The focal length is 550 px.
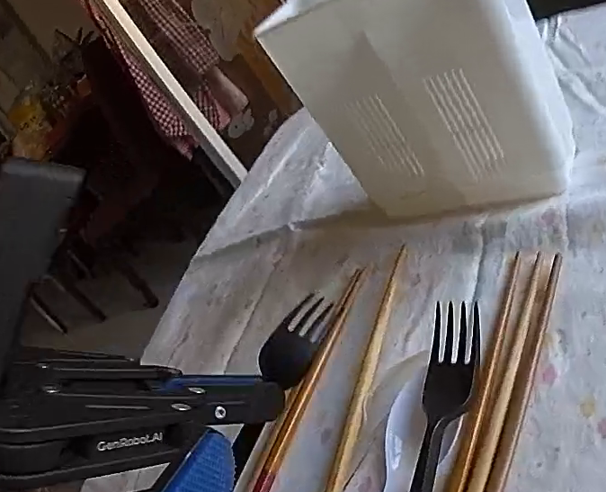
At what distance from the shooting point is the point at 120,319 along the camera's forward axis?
2486 mm

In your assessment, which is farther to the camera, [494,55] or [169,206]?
[169,206]

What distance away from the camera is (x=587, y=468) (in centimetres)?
19.1

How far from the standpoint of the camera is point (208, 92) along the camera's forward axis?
4.618ft

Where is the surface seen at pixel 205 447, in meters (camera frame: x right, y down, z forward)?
(-0.021, 0.040, 0.106)

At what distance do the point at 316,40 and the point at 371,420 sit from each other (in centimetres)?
20.4

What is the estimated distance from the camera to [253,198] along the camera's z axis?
22.53 inches

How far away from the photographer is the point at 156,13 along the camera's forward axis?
1.264 m

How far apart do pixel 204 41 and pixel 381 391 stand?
1.317 meters

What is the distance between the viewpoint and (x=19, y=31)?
2961 mm

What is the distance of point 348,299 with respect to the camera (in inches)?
14.18

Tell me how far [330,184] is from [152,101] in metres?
1.230

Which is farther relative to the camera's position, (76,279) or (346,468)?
(76,279)

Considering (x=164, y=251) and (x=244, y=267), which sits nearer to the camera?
(x=244, y=267)

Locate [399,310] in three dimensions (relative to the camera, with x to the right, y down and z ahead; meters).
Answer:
(0.058, 0.039, 0.328)

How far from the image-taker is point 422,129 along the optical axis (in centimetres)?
30.1

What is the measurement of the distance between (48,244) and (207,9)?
1.447m
